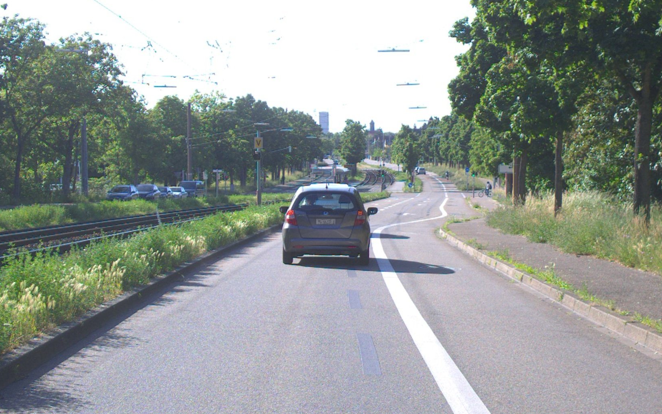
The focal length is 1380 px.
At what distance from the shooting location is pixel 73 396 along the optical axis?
9.89 meters

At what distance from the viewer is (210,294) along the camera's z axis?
62.2ft

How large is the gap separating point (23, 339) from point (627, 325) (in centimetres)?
674

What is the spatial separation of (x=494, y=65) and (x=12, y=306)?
135 feet

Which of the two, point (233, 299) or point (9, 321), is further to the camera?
point (233, 299)

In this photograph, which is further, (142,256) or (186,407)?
(142,256)

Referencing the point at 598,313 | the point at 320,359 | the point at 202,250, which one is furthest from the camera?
the point at 202,250

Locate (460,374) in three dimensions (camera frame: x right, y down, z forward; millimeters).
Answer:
(1051, 1346, 11184)

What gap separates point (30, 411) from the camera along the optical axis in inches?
363

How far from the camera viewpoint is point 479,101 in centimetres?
5200

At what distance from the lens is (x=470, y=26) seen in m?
52.3

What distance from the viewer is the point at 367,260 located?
27.3m

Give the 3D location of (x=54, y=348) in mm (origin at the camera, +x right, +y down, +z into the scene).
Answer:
(-2352, 1191, 11769)

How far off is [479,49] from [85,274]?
3930 cm

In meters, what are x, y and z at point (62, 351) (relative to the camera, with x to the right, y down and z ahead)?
(-2.35, 1.25, 12.12)

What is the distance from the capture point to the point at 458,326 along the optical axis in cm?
1509

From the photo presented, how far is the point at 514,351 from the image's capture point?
42.3 ft

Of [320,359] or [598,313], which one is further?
[598,313]

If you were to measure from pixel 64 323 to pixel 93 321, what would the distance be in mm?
609

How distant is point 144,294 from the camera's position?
17226 millimetres

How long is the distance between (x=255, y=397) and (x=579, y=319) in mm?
7435

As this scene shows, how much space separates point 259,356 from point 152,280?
22.7ft

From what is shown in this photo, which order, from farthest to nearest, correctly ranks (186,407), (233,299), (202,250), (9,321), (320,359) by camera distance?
(202,250)
(233,299)
(320,359)
(9,321)
(186,407)
